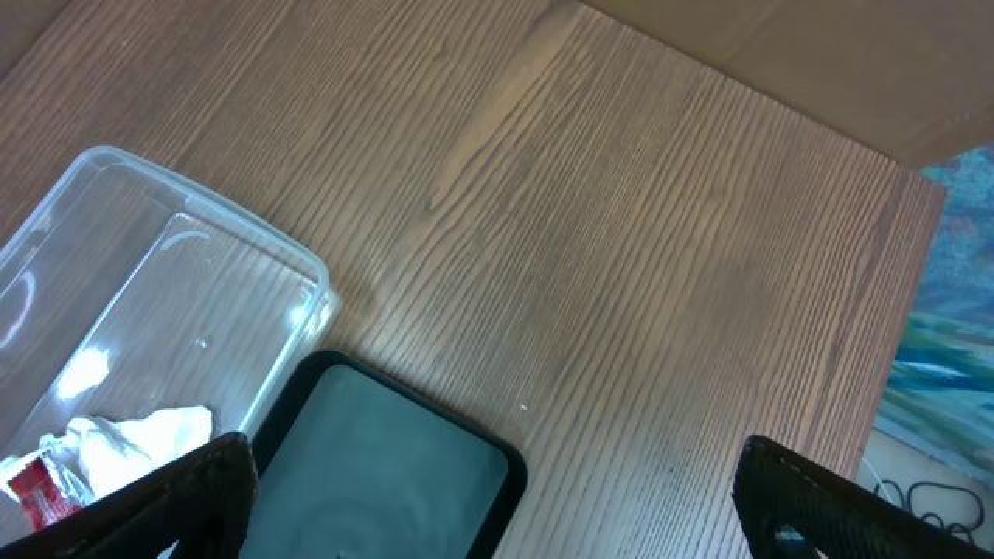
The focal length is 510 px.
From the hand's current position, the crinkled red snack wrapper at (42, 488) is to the left.
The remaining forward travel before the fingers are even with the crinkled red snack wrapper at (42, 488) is 18.5 cm.
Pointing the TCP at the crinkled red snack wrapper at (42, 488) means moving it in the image down.
